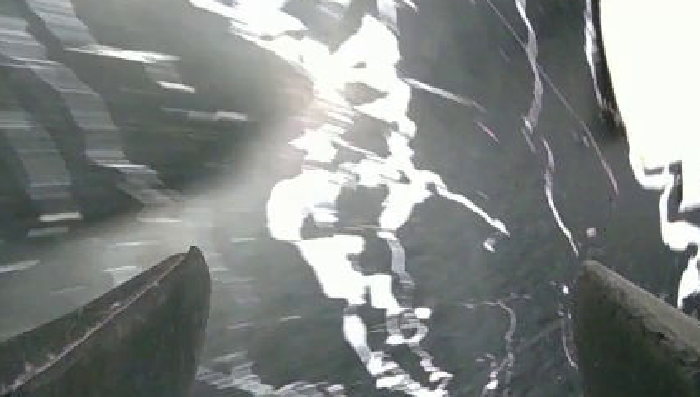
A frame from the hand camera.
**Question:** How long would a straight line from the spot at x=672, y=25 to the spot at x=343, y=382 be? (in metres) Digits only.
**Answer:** 0.185

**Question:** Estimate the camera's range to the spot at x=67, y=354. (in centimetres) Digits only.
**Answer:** 9.5

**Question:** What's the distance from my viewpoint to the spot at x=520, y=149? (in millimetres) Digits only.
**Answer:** 261

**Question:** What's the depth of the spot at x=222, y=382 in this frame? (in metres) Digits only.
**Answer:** 0.239

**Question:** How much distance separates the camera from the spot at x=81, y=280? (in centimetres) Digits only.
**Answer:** 21.1

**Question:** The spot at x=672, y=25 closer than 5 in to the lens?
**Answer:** No

